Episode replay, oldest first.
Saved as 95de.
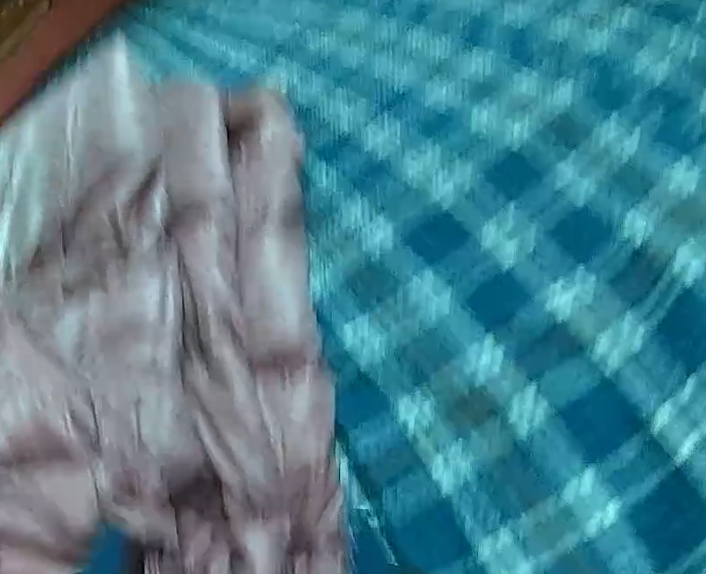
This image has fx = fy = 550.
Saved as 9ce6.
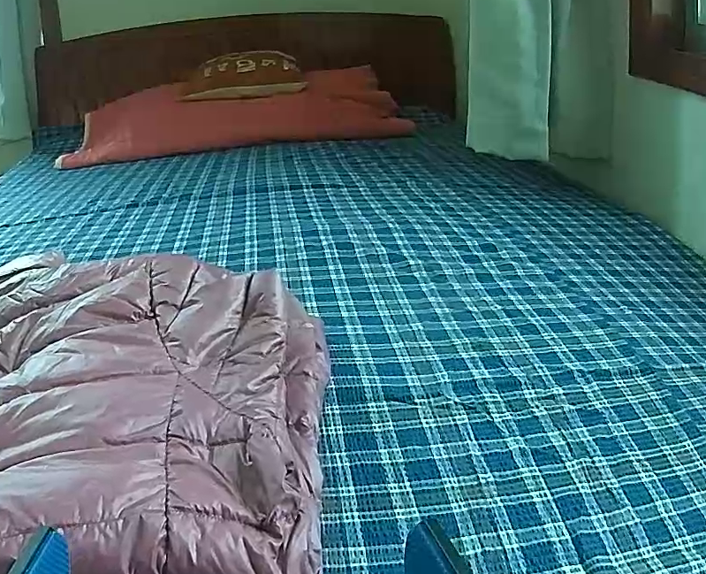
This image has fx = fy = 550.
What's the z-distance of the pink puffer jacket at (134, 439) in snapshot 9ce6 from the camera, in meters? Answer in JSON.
{"value_m": 0.259}
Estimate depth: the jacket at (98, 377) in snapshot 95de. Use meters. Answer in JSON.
{"value_m": 0.149}
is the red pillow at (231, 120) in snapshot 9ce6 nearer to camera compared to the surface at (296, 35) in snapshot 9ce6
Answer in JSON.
{"value": true}
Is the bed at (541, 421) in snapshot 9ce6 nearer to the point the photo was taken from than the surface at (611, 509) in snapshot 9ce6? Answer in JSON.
{"value": false}
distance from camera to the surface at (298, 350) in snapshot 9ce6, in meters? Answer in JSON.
{"value_m": 0.367}
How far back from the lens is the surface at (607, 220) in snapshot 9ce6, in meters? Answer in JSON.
{"value_m": 0.875}
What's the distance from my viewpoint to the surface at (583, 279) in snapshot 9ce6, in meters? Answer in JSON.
{"value_m": 0.650}
